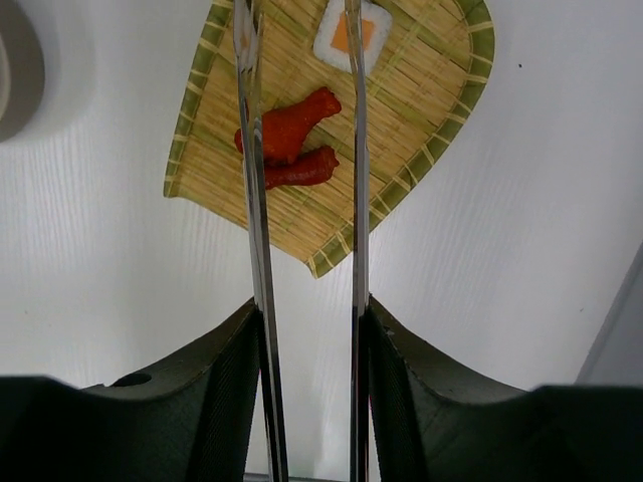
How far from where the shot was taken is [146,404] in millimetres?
44

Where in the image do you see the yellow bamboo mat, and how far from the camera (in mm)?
[422, 90], 261 mm

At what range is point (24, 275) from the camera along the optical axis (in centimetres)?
31.2

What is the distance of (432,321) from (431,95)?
0.19 meters

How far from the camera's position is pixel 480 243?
320 millimetres

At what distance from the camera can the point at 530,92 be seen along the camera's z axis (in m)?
0.28

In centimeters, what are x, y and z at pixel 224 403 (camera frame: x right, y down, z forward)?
(-1.8, 3.0, 7.3)

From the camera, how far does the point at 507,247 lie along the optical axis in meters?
0.32

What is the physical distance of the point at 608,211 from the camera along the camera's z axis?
316mm

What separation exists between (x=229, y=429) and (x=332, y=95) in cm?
22.5

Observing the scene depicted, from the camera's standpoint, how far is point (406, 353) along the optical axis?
87mm

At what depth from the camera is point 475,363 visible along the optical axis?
36.3 centimetres

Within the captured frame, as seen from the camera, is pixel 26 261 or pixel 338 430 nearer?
pixel 26 261

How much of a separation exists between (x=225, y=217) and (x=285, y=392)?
0.598 feet

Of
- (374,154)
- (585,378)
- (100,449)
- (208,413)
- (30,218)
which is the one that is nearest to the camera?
(100,449)

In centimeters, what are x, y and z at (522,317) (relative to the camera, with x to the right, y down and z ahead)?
(17.9, 6.5, 34.8)

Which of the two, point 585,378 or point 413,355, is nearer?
point 413,355

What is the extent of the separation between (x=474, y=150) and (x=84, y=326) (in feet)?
1.14
